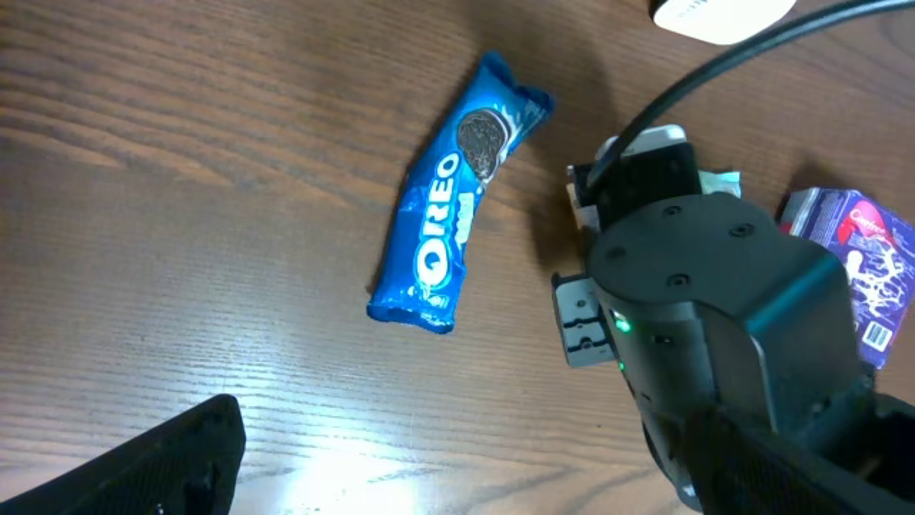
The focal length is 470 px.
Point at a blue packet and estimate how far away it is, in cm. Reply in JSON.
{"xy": [501, 112], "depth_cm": 30.2}
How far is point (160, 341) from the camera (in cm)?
28.7
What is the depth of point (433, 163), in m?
0.299
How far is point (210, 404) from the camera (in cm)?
8.6
